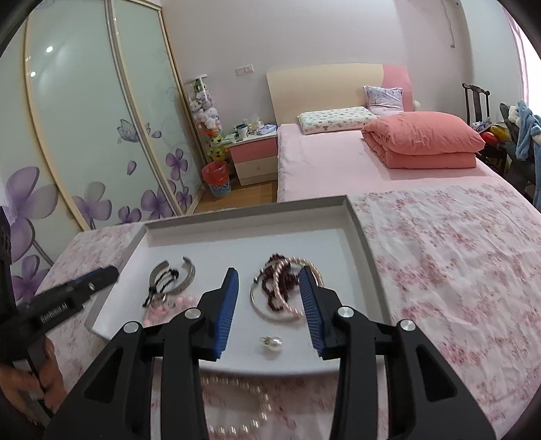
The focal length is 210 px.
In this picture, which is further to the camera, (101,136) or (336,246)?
(101,136)

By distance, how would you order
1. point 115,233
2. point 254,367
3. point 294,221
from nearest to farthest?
point 254,367 → point 294,221 → point 115,233

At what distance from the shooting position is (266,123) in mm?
2019

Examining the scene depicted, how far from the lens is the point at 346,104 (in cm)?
176.0

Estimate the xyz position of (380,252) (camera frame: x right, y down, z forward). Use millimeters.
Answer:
(126, 38, 219)

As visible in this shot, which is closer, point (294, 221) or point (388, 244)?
point (388, 244)

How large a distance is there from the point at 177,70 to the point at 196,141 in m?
0.864

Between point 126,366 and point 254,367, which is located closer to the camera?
point 126,366

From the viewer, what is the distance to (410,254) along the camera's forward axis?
0.203 meters

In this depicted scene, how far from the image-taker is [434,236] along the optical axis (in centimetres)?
21.1

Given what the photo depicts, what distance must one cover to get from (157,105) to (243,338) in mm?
1902

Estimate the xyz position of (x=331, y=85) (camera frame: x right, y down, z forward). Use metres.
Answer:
(0.591, -1.287, 1.677)

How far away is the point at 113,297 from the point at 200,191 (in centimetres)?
200.2

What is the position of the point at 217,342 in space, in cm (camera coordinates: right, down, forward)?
(-2.0, 4.5, 6.7)

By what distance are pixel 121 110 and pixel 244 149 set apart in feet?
3.729

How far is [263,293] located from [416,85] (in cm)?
261.7

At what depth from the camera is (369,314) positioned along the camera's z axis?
16.3 cm

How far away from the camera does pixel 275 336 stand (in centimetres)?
17.0

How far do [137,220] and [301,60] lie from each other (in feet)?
6.527

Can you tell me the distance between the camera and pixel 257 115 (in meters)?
1.889

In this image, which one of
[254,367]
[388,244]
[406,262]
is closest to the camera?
[254,367]

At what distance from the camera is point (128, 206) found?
114.1 centimetres

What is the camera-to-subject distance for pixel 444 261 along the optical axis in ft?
0.586
